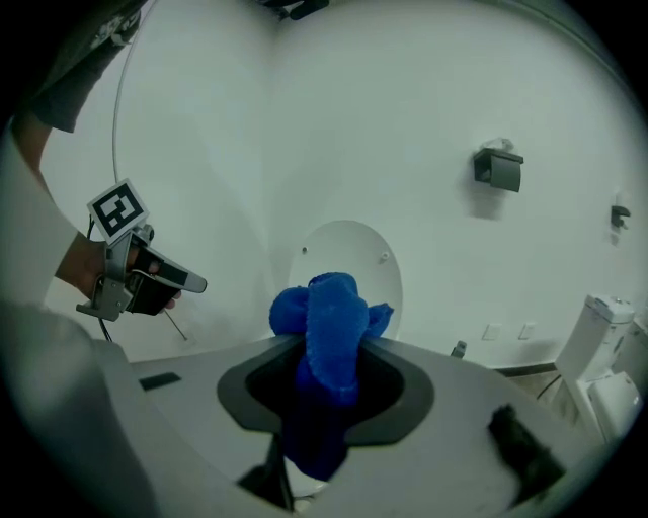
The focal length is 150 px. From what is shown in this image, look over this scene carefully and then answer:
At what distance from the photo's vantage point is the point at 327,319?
0.286 feet

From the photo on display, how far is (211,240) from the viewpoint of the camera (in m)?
0.594

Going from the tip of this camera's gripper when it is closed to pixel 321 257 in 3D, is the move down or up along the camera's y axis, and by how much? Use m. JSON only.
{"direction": "up", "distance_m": 0.053}

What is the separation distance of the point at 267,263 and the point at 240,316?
1.160 ft

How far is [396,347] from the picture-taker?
7.7cm

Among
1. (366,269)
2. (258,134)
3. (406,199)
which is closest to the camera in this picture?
(366,269)

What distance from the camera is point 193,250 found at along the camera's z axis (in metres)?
0.526

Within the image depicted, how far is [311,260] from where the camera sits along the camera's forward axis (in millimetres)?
488

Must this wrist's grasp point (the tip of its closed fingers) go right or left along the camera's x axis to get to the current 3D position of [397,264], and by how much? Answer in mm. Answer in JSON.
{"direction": "right", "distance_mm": 180}

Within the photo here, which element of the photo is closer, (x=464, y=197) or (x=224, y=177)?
(x=464, y=197)

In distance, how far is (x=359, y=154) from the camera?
22.47 inches

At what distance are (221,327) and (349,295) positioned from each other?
840mm

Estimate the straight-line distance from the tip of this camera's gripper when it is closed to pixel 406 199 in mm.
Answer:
613

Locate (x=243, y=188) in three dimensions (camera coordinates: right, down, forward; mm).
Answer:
(-437, -364, 711)

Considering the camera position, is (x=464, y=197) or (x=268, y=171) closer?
(x=464, y=197)

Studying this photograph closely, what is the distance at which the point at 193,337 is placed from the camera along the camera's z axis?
0.511 meters

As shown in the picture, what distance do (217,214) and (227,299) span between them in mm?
419

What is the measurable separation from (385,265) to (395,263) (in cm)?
2.7

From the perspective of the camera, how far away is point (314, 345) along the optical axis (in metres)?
0.079

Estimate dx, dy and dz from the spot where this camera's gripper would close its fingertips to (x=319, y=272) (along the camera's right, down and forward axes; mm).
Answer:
(-15, -5, 372)

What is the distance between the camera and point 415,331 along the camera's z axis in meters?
0.651

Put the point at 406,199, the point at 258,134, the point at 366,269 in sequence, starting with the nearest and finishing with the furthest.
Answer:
the point at 366,269 < the point at 406,199 < the point at 258,134

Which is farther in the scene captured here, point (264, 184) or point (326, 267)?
point (264, 184)

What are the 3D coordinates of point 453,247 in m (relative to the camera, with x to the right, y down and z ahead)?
(0.502, -0.040, 0.506)

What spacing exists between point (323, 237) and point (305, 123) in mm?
642

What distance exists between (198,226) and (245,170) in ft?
1.269

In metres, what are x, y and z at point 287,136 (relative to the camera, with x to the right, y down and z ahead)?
(-0.211, -0.652, 0.682)
